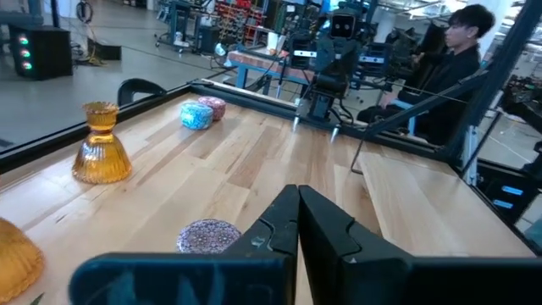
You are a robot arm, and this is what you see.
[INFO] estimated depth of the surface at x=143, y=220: 31.0 cm
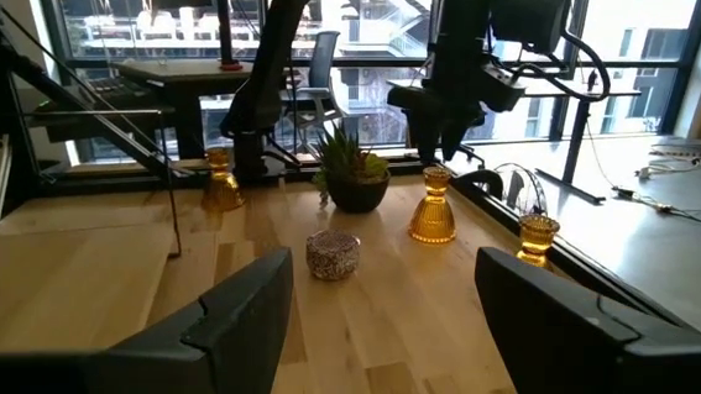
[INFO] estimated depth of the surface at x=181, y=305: 41.2 cm
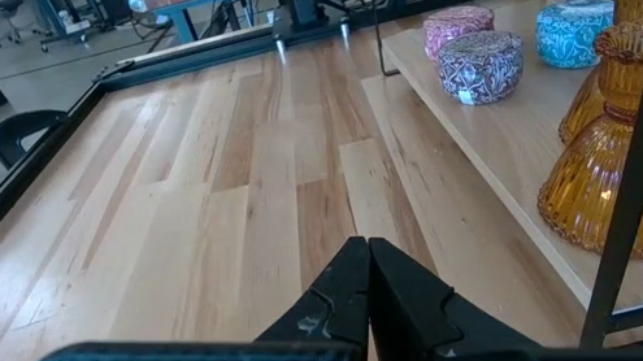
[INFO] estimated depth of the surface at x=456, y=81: 32.2 cm
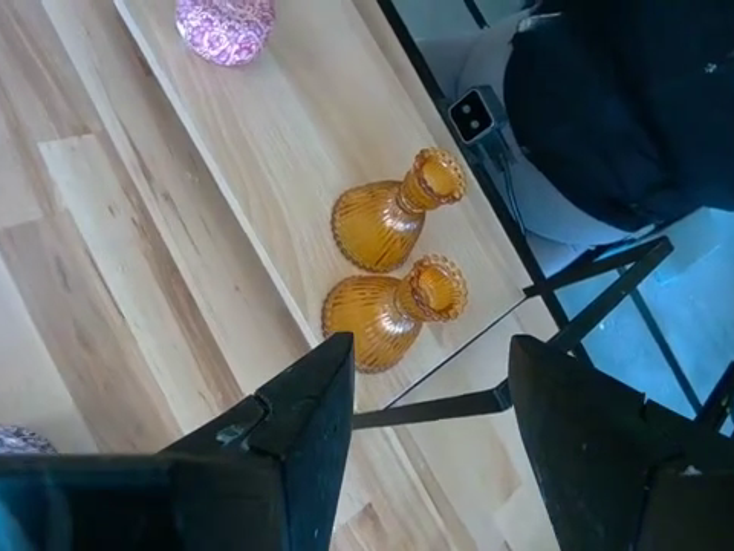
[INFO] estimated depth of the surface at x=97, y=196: 34.1 cm
